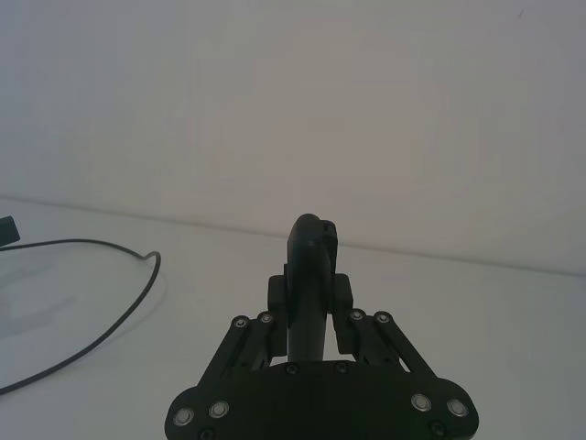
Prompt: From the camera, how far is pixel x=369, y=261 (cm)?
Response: 46.7

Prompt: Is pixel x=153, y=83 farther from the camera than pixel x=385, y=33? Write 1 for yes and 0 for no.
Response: 1

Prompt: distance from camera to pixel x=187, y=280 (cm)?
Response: 42.9

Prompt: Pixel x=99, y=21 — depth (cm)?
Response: 47.0

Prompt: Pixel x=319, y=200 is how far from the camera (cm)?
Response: 51.3

